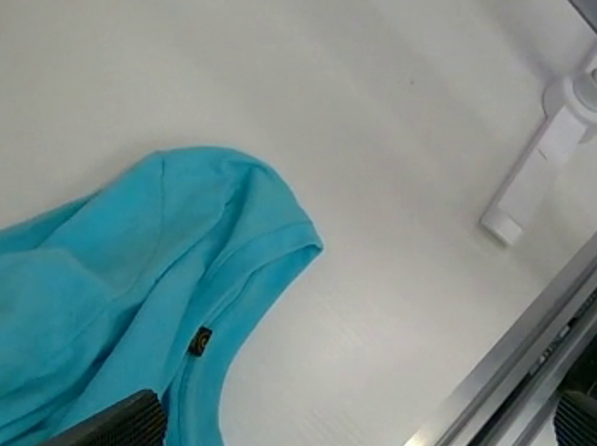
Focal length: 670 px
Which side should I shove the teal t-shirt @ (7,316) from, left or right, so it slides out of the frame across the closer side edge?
right

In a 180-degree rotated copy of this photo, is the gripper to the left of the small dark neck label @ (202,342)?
yes

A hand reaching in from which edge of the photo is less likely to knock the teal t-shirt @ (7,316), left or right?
right

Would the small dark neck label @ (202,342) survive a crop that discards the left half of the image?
no

